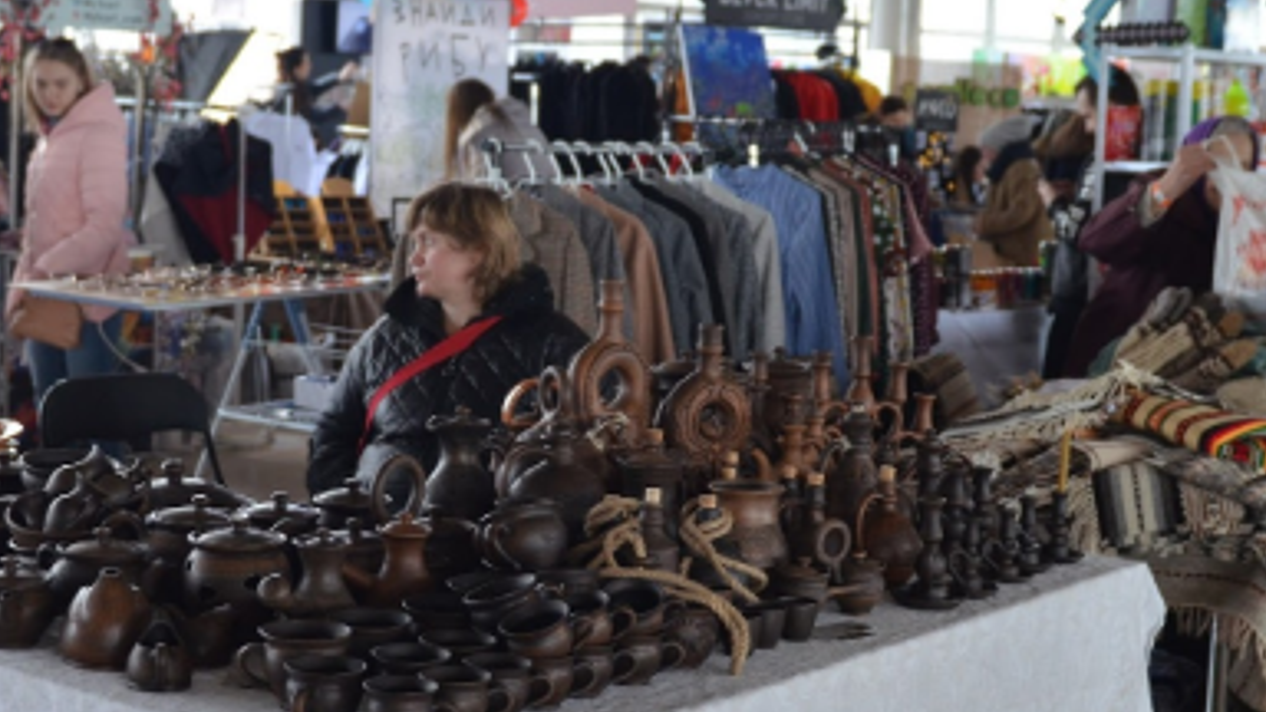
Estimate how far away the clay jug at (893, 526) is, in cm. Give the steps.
Edges: (877, 470), (912, 578)
Actual span ≈ 16.4 cm
Apparent span = √((912 − 877)² + (578 − 470)²) = 114 px
Focal length ≈ 1920 px
Distance = focal length × actual span / apparent span = 1920 × 16.4 / 114 = 276.2 cm
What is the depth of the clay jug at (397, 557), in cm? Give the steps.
Edges: (393, 520), (393, 607)
Actual span ≈ 10.7 cm
Apparent span = 607 − 520 = 87 px
Distance = focal length × actual span / apparent span = 1920 × 10.7 / 87 = 236.1 cm
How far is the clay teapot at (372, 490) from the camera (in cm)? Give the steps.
Edges: (313, 504), (426, 474)
Actual span ≈ 15.6 cm
Apparent span = √((426 − 313)² + (504 − 474)²) = 117 px
Distance = focal length × actual span / apparent span = 1920 × 15.6 / 117 = 256.0 cm
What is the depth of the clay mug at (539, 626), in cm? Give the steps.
Edges: (498, 631), (578, 631)
Actual span ≈ 9.1 cm
Apparent span = 578 − 498 = 80 px
Distance = focal length × actual span / apparent span = 1920 × 9.1 / 80 = 218.4 cm
